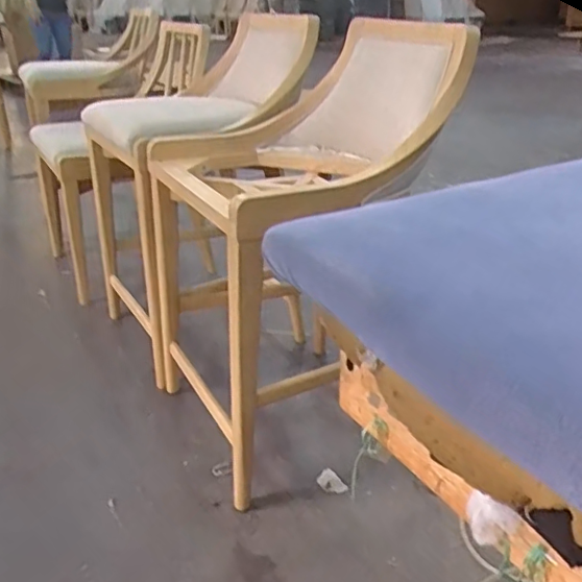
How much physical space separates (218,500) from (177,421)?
0.780 feet

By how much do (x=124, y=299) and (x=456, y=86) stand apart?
1060 mm

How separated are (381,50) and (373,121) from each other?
5.58 inches

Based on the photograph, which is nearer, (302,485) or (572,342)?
(572,342)

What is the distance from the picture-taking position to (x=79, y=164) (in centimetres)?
168.3

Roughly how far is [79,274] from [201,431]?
2.475 ft

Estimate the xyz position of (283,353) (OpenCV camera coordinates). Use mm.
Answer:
(-22, 174, 1721)

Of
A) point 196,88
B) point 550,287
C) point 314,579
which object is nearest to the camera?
point 550,287

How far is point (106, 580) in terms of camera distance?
1.028 m

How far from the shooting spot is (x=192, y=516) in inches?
45.44

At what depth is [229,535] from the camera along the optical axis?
1110mm

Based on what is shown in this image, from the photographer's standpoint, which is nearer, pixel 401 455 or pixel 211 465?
pixel 401 455

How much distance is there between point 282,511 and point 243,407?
0.254 metres

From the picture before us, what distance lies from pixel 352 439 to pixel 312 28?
0.904 metres

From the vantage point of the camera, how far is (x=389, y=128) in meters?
1.298

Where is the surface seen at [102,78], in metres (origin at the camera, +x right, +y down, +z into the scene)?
(-0.734, -0.827, 2.396)

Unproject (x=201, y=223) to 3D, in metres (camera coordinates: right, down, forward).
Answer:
(-0.276, -0.208, 1.901)

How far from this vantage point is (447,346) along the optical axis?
272 mm

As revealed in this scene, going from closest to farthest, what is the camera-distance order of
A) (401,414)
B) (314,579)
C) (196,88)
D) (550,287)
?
(550,287), (401,414), (314,579), (196,88)

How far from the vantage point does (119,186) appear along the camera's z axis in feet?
5.158

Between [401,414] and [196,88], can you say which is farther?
[196,88]

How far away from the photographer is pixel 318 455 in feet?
4.196

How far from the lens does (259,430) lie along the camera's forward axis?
52.22 inches
